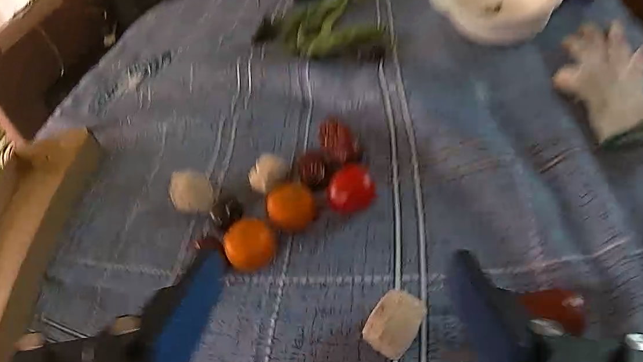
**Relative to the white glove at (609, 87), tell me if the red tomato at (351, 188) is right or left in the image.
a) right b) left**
b)

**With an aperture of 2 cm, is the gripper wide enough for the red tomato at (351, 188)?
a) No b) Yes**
a)

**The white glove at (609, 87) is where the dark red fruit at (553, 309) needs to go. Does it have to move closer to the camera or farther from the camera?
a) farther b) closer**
a)

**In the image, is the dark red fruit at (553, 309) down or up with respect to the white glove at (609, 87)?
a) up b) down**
b)

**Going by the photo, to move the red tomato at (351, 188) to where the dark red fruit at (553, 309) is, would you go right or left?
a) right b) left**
a)

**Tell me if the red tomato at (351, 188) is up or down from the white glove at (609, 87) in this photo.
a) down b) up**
a)

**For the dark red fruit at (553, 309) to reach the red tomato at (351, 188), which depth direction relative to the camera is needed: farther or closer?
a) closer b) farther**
b)

